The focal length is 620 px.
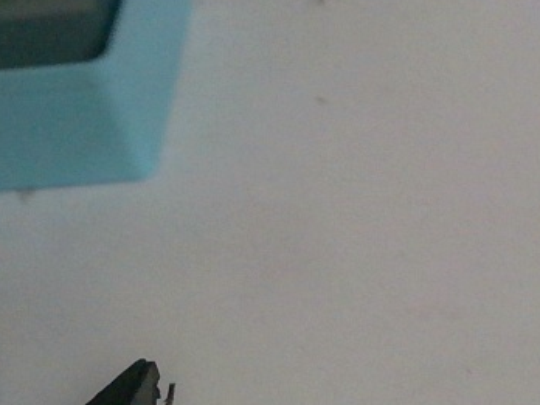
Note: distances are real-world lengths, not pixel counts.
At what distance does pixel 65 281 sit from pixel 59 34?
0.561 ft

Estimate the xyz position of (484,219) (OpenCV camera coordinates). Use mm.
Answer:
(146, 12, 406)

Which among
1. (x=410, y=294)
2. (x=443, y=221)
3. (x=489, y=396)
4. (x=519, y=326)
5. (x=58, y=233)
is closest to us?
(x=489, y=396)

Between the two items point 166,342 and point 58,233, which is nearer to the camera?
point 166,342

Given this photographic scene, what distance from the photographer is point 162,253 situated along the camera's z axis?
42.3 centimetres

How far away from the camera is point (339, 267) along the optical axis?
0.40 m

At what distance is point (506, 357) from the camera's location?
334mm

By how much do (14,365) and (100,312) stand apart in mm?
56

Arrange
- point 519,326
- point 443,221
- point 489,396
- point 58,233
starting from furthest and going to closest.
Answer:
point 58,233, point 443,221, point 519,326, point 489,396

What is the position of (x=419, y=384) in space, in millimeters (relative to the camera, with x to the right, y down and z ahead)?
(82, 100, 330)

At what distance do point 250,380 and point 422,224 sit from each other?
6.17 inches

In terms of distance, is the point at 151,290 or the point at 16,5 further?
the point at 16,5

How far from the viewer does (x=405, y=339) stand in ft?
1.16

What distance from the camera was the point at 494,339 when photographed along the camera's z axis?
344 millimetres

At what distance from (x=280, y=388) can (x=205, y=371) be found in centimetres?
4.5

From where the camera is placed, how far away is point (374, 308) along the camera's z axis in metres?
0.37

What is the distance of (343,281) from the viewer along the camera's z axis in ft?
1.27

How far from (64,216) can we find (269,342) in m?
0.18

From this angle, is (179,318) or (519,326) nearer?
(519,326)

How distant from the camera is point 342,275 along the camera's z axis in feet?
1.28

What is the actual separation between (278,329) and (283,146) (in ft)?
0.53

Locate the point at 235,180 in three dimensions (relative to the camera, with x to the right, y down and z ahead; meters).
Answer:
(-0.025, -0.016, 0.461)

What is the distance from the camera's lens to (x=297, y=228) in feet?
1.39
